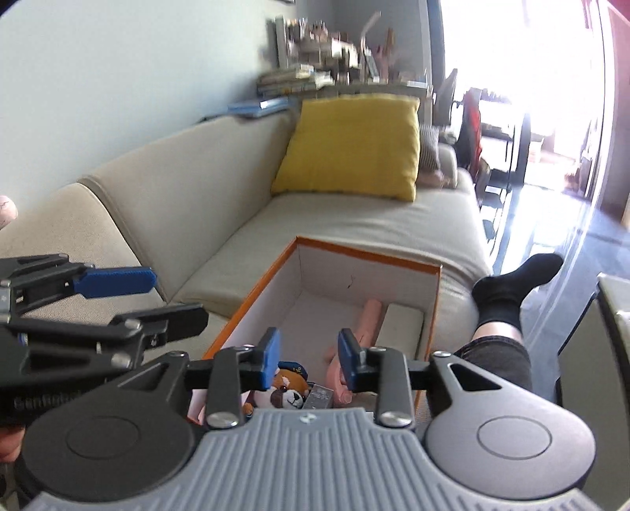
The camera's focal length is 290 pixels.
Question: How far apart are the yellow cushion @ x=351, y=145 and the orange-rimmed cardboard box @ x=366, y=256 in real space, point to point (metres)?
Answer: 0.612 metres

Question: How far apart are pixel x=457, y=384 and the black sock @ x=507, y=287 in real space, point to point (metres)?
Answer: 0.470 metres

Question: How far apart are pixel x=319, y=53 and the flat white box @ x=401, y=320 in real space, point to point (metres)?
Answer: 1.542 metres

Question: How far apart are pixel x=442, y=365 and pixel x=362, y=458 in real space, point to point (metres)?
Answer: 0.045 metres

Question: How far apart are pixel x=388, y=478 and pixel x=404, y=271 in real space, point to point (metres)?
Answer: 0.392 metres

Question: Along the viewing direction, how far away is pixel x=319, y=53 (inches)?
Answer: 51.0 inches

